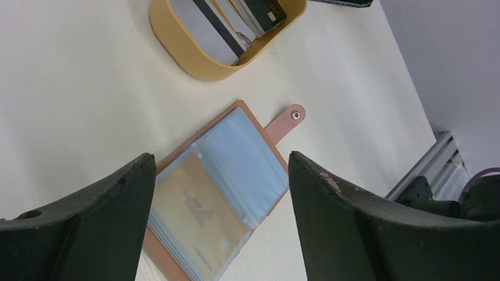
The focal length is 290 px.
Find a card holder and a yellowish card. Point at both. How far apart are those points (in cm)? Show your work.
Card holder: at (221, 188), depth ≈ 24.5 cm
Yellowish card: at (194, 210), depth ≈ 22.4 cm
Gap in the image plane ≈ 2.4 cm
Depth gap = 24.5 - 22.4 = 2.1 cm
Straight-line distance = √(gap in the image plane² + depth gap²) = √(2.4² + 2.1²) = 3.2 cm
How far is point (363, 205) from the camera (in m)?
0.079
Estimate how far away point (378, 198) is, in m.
0.087
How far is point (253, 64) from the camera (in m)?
0.317
